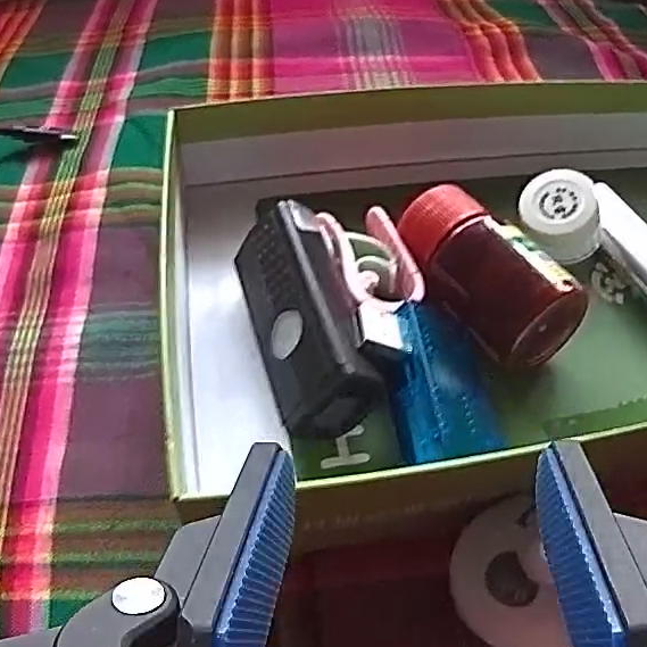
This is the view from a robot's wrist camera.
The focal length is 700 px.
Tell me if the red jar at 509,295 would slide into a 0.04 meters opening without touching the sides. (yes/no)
yes

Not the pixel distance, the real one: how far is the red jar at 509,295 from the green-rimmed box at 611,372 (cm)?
Close to 4.6 centimeters.

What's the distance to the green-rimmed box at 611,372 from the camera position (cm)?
Looks like 20.7 centimeters.

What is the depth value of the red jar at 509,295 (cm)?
I'd say 18.9 centimeters.

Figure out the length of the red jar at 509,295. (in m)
Roughly 0.061 meters.

